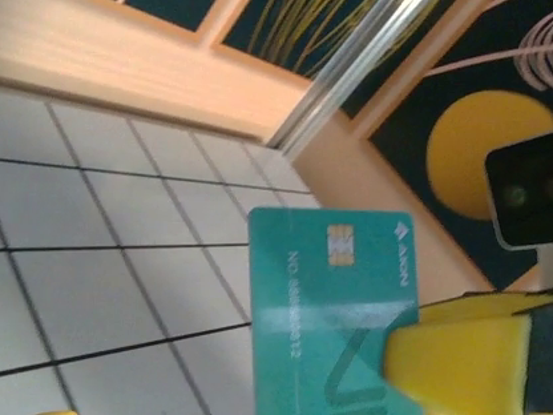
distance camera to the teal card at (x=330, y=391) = 0.14 m.
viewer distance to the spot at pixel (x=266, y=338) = 0.13 m.
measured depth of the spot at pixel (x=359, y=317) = 0.14 m.
